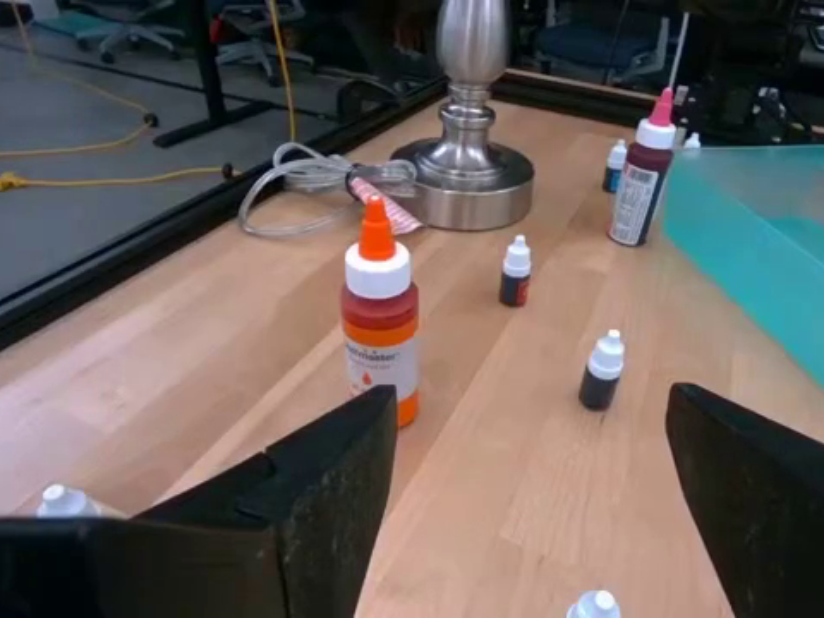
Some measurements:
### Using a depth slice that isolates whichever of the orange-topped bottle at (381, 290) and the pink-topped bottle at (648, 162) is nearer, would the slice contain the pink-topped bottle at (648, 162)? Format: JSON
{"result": "no"}

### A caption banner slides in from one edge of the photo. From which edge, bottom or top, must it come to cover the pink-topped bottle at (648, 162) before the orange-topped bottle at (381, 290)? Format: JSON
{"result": "top"}

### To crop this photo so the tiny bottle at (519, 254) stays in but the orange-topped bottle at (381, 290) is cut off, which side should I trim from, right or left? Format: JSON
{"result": "left"}

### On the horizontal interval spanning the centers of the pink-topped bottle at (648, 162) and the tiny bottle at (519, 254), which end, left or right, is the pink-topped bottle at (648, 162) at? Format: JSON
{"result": "right"}

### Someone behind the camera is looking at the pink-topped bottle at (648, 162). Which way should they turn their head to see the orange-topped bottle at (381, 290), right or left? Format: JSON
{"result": "left"}

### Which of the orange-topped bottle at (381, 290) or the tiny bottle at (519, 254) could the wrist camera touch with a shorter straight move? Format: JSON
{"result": "the orange-topped bottle"}

